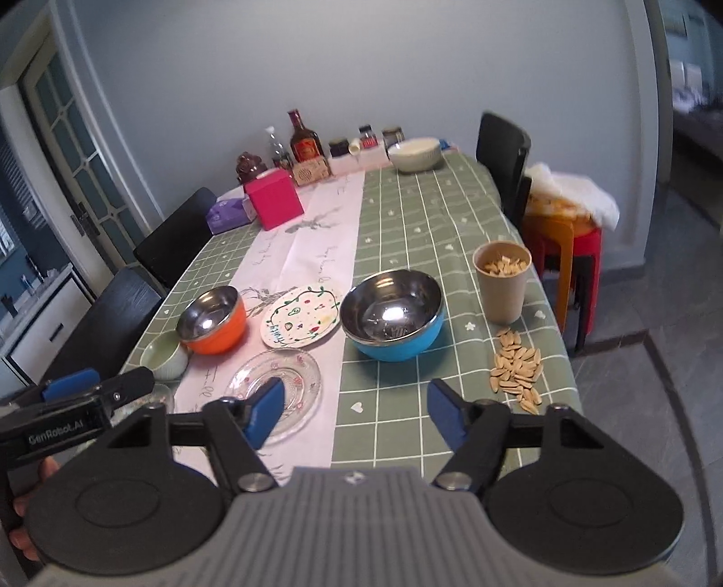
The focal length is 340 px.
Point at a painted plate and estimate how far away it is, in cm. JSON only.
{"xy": [302, 316], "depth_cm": 54.4}
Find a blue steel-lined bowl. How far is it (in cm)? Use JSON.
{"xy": [392, 314], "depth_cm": 43.5}
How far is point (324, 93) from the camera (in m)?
0.96
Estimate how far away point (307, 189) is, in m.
1.03
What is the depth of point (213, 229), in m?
0.99
